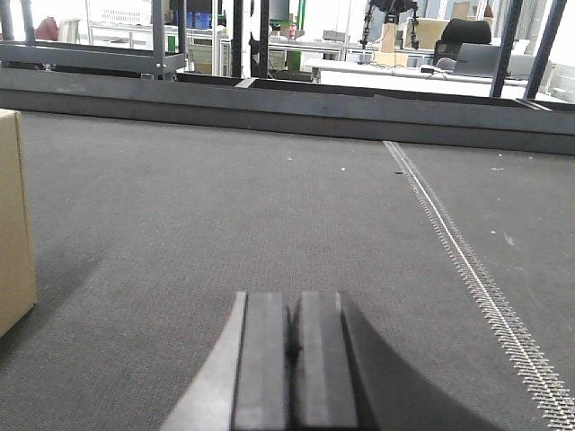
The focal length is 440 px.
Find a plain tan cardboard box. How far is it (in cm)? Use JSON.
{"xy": [16, 255], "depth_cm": 31.0}
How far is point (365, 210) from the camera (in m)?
0.576
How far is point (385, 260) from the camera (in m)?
0.456
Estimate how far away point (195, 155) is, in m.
0.736
